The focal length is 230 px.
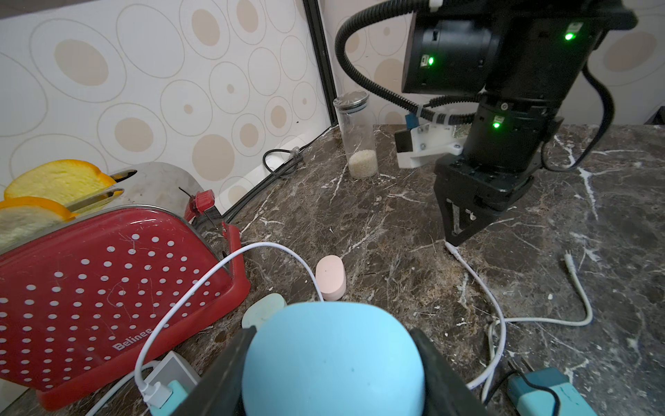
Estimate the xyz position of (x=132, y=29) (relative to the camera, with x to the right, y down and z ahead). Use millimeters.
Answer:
(-340, -288, 400)

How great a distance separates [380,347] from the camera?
77 millimetres

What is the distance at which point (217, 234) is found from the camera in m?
0.36

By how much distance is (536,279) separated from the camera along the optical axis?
270 mm

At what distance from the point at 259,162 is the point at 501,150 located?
0.59 meters

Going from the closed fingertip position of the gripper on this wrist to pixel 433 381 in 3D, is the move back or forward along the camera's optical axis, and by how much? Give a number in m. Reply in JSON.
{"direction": "back", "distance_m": 0.023}

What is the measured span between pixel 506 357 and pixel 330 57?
2.584 ft

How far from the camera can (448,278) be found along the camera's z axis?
0.976 ft

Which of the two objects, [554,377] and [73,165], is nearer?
[554,377]

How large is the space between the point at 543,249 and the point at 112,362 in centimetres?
56.0

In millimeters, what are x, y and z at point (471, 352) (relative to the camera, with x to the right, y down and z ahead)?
(143, 137, 235)

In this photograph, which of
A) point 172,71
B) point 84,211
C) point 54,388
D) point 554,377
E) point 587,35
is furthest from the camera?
point 172,71

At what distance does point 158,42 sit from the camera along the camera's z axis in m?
0.43

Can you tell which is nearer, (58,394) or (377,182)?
(58,394)

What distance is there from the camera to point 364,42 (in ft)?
2.13

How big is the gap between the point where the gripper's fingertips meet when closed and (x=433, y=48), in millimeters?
192

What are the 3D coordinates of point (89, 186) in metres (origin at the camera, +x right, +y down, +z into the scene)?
(-0.316, -0.026, 0.305)

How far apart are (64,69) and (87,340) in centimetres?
37.2

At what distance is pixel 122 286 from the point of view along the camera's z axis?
25.7 cm

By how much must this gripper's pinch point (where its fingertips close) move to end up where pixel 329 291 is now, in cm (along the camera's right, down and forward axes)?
(-0.1, 5.1, 20.6)

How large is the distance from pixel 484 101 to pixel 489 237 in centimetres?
19.8

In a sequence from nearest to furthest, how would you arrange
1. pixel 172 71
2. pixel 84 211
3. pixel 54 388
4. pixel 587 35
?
1. pixel 587 35
2. pixel 84 211
3. pixel 54 388
4. pixel 172 71

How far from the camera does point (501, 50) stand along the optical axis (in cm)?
17.5

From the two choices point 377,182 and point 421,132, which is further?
point 377,182

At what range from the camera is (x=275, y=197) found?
1.807ft

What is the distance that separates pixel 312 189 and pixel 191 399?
483 mm

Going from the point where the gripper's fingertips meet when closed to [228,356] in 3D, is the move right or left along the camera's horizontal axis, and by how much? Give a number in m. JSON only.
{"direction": "left", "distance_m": 0.034}
